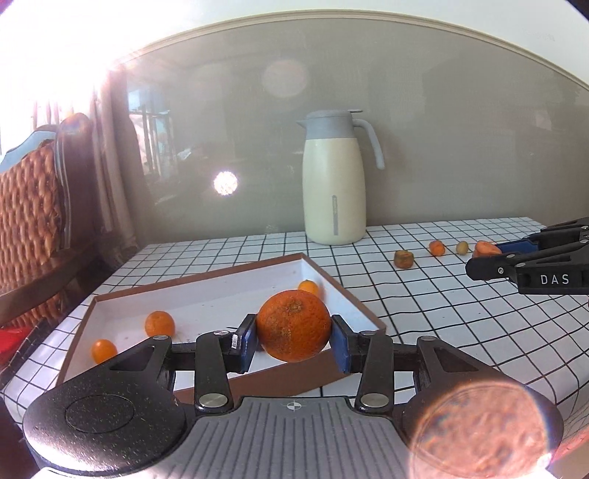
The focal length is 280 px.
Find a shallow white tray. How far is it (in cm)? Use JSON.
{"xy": [203, 303], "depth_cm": 38.4}
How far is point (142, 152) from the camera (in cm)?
62.3
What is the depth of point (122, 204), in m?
0.643
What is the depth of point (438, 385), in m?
0.061
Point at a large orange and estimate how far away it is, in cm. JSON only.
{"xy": [293, 323], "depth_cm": 13.0}
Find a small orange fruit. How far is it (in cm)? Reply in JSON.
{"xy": [158, 323], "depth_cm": 29.4}
